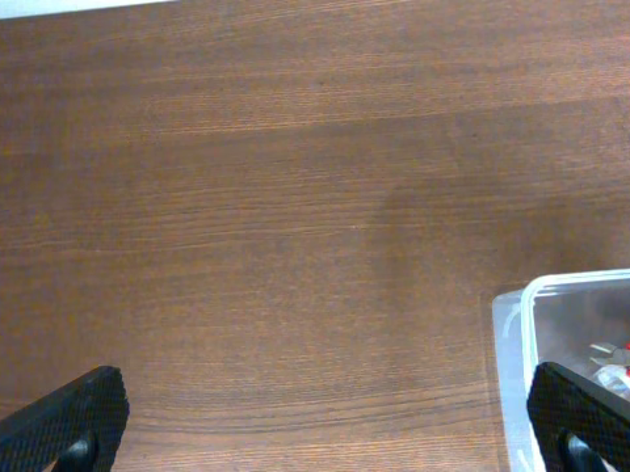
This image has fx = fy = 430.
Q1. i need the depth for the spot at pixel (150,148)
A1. 41 centimeters

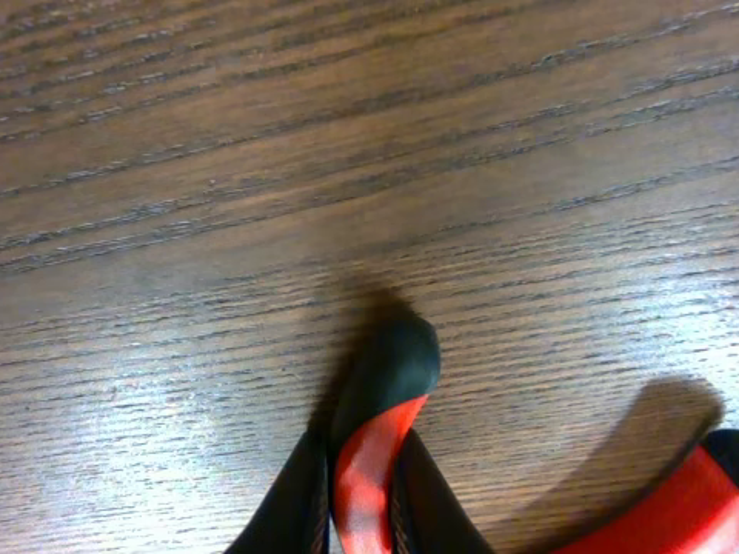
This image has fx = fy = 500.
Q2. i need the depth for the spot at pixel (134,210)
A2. 8 centimeters

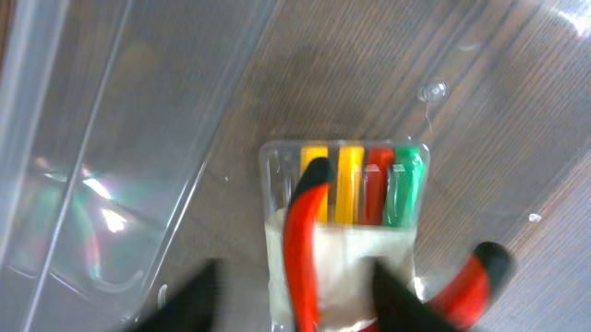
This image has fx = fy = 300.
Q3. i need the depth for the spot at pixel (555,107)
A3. 14 centimeters

